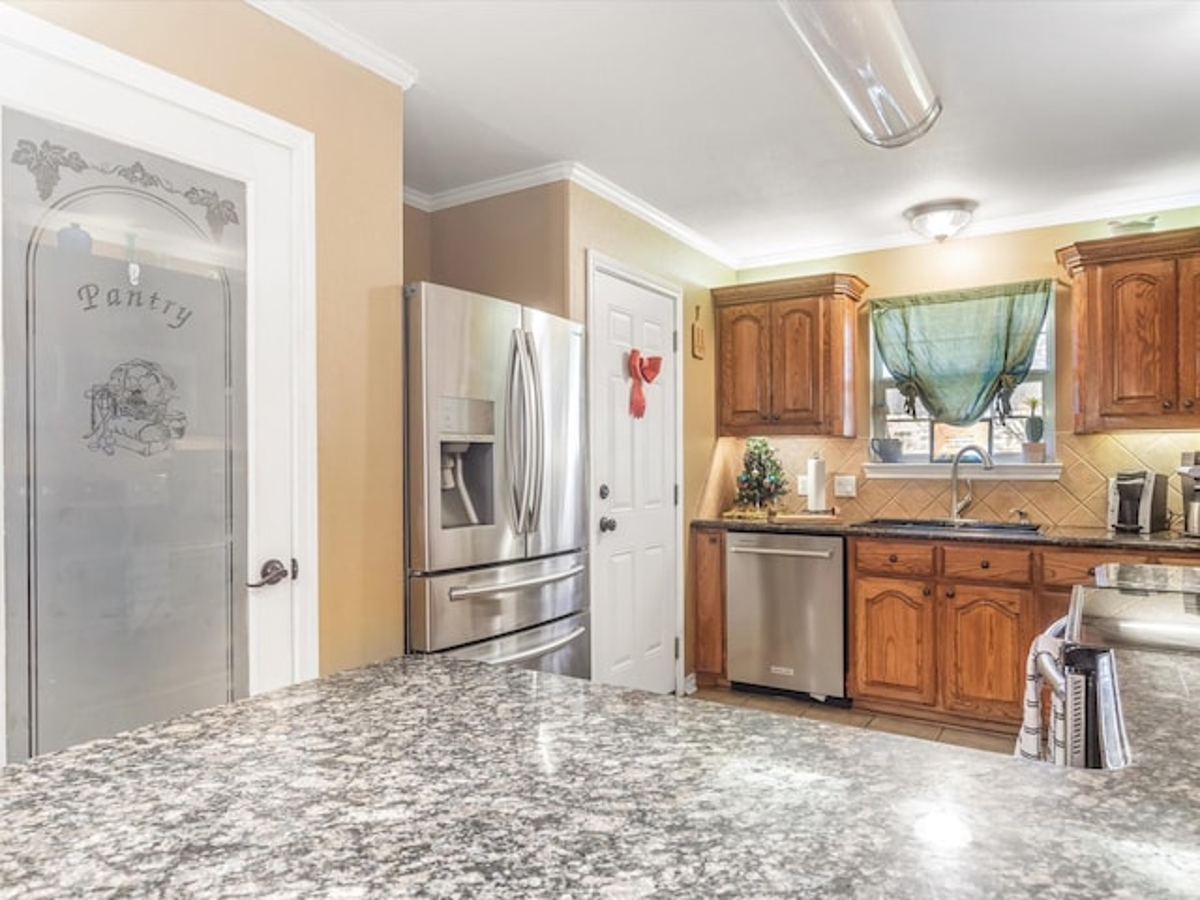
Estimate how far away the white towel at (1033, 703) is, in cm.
114.8
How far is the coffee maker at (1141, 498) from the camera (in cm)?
359.4
